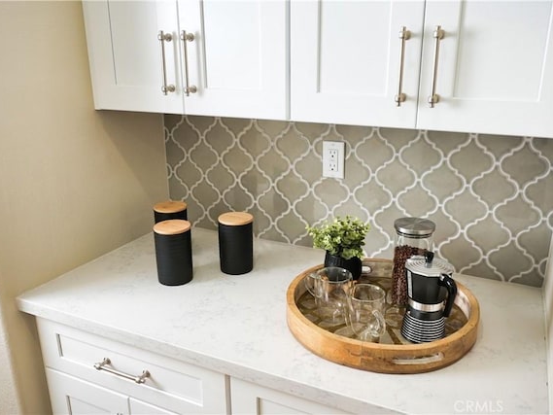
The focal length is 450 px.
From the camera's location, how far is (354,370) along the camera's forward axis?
40.8 inches

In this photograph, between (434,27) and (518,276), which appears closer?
(434,27)

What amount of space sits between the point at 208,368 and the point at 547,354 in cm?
82

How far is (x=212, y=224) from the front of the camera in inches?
73.2

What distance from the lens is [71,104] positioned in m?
1.44

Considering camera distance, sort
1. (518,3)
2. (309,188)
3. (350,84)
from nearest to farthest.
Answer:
(518,3)
(350,84)
(309,188)

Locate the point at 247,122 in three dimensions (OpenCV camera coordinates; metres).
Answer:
(-0.11, -0.31, 1.66)

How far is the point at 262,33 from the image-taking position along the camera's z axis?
3.87 feet

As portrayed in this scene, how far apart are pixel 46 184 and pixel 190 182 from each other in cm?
57

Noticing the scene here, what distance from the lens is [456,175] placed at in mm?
1388

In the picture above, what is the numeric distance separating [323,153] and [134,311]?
2.59 feet

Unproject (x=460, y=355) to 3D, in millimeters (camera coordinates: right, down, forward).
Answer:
(433, 348, 1054)

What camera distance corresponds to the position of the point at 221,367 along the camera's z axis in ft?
3.60

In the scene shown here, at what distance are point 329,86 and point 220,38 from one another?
342 mm

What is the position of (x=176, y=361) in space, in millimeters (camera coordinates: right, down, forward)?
(-260, 400, 1187)

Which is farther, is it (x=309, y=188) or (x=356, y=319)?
(x=309, y=188)

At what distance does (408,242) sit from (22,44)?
1.21 m

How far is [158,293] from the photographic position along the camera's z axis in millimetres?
1396

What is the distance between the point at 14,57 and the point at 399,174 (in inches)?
46.3

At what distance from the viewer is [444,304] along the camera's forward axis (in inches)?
43.5

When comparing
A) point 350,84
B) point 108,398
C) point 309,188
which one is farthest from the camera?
point 309,188

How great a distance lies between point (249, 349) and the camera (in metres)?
1.12
